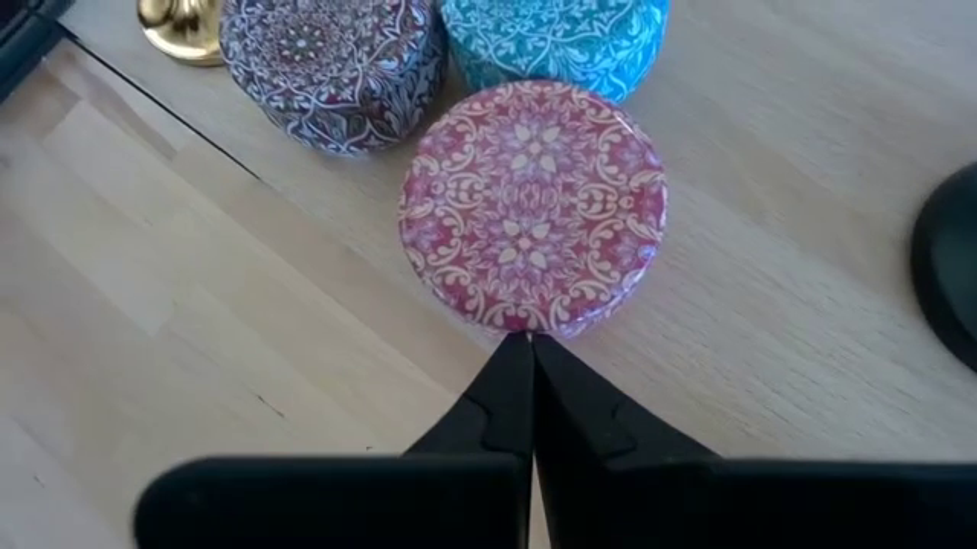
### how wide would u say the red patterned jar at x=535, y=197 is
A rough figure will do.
61 millimeters

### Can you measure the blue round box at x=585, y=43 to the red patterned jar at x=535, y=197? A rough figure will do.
40 millimeters

